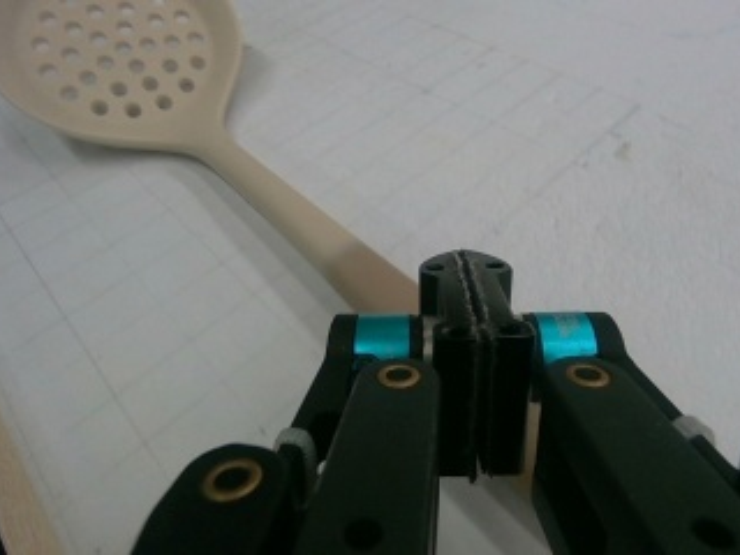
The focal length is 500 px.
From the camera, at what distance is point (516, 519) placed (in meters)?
0.113

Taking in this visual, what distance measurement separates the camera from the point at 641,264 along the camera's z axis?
0.150 meters

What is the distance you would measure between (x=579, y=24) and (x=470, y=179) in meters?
0.130

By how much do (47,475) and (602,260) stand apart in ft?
0.556

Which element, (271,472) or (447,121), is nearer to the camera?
(271,472)

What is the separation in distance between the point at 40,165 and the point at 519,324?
234mm

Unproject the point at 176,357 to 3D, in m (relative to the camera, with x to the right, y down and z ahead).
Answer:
(-0.058, 0.024, 0.156)

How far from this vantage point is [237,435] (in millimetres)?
138

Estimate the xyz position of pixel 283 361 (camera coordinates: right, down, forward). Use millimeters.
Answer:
(-25, 25, 149)

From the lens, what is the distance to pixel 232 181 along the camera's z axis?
20.5cm

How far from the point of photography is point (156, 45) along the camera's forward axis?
9.09 inches

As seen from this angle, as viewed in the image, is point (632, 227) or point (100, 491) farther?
point (632, 227)

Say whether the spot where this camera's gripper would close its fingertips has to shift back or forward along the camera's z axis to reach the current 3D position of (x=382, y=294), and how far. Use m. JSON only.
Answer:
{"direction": "forward", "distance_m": 0.047}

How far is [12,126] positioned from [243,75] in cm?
11.3

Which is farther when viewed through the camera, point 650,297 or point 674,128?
point 674,128

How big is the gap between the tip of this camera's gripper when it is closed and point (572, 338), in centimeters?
3.8

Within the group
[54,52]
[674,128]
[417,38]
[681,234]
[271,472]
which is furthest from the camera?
[417,38]

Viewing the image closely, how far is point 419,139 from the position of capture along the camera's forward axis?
20.5 cm

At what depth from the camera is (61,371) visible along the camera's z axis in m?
0.159

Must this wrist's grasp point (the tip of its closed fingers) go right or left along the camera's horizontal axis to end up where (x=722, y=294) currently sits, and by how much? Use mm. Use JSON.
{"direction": "right", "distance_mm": 86}

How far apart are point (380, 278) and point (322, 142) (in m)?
0.080

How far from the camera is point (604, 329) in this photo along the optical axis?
0.252 ft

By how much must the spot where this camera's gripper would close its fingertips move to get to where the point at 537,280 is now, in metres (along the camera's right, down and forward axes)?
(0.035, -0.007, 0.041)

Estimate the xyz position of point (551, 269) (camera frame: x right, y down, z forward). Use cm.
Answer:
(5.7, -0.3, 15.4)

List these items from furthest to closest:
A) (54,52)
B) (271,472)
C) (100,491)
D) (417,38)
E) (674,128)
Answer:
(417,38) → (54,52) → (674,128) → (100,491) → (271,472)

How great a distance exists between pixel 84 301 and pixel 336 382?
0.133 m

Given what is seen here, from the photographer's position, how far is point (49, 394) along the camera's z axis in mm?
154
